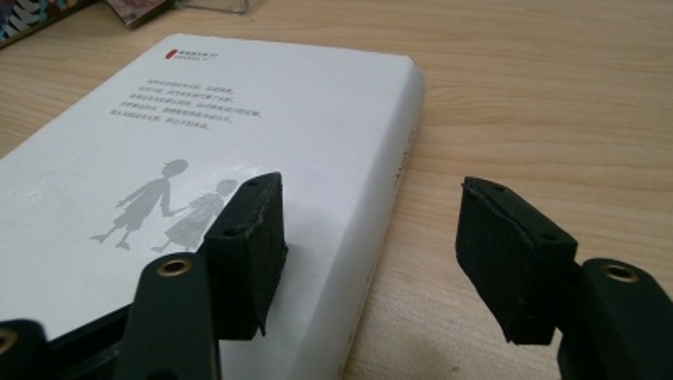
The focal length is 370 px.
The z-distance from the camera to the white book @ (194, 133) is 14.7 cm.
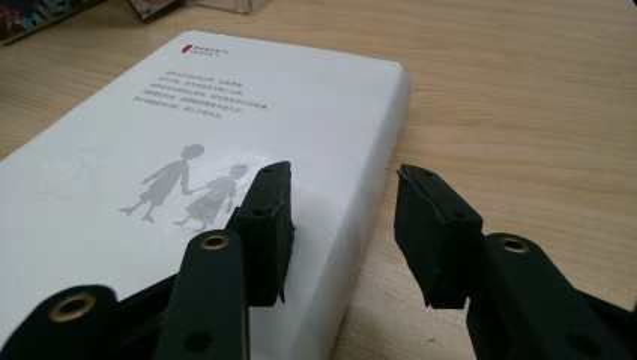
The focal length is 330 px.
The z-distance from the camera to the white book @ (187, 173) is 12.7 cm.
